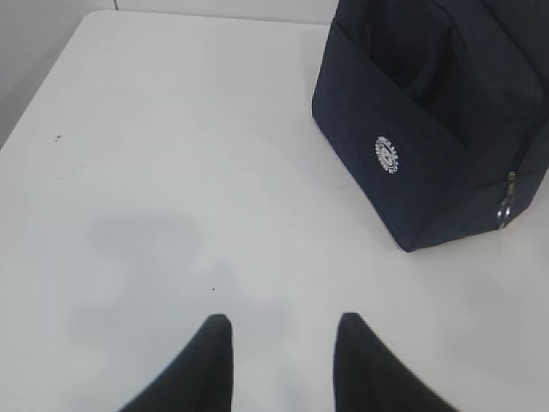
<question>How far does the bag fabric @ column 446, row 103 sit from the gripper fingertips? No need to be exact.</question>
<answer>About 9in.</answer>
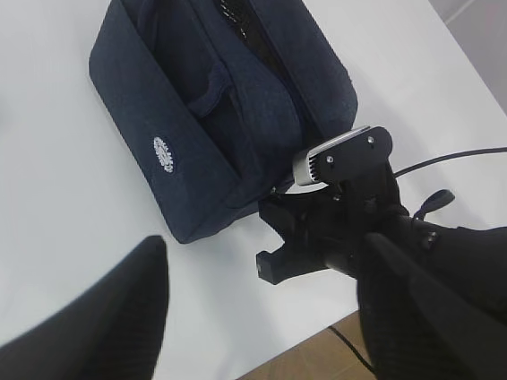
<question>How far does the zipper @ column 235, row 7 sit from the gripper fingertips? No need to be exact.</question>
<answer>About 11in.</answer>
